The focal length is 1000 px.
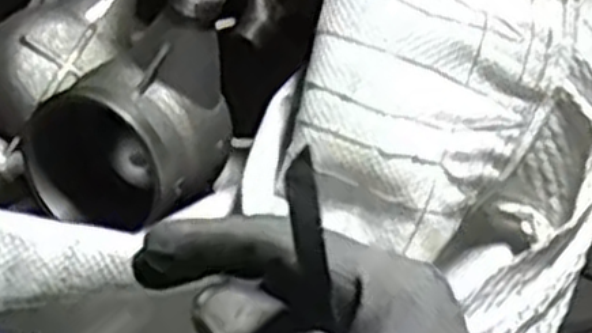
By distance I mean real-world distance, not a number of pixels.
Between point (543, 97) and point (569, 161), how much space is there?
0.036 metres

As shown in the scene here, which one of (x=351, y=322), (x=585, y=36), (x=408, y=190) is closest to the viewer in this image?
(x=351, y=322)

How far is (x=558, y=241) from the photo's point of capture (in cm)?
42.0

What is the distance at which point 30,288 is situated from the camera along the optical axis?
0.360 m

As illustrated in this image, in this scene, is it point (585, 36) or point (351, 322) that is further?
point (585, 36)

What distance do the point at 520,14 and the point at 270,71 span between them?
17.3 centimetres

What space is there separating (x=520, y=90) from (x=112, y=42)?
0.225 metres

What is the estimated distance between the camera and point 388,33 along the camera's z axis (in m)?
0.386

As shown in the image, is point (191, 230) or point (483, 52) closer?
point (191, 230)

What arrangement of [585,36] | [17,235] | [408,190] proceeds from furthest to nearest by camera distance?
1. [585,36]
2. [408,190]
3. [17,235]

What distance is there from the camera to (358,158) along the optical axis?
391mm

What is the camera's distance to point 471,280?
46.0 cm

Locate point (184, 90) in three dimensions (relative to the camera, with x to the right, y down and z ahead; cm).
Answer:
(-5.2, -3.5, 46.1)

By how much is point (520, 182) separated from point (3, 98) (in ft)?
0.847

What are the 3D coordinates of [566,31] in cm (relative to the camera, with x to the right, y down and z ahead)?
(11.1, -5.5, 40.5)

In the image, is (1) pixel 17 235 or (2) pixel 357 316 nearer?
(2) pixel 357 316

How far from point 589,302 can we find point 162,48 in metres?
0.911

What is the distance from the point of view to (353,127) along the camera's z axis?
38.9cm

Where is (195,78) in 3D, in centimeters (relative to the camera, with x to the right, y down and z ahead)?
(-4.7, -4.1, 46.3)

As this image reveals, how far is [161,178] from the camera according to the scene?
0.443 metres

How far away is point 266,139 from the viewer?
41.2 centimetres

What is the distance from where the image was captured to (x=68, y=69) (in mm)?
512

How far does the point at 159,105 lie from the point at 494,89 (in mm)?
149
